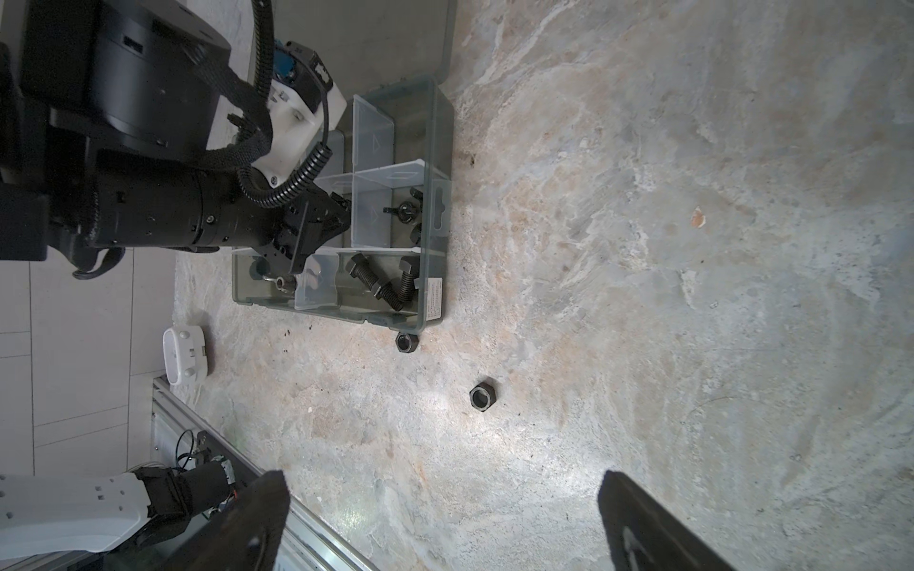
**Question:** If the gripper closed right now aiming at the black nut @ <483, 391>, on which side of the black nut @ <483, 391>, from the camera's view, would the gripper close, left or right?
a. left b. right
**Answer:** a.

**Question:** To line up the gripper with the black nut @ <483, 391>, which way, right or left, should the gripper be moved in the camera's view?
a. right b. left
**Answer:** a.

